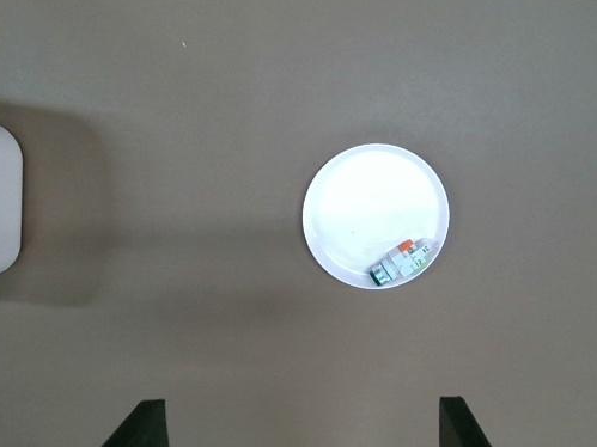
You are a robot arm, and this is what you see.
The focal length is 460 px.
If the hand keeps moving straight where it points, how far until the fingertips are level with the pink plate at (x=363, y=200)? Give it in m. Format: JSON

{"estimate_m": 0.440}

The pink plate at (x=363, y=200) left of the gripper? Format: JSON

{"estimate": false}

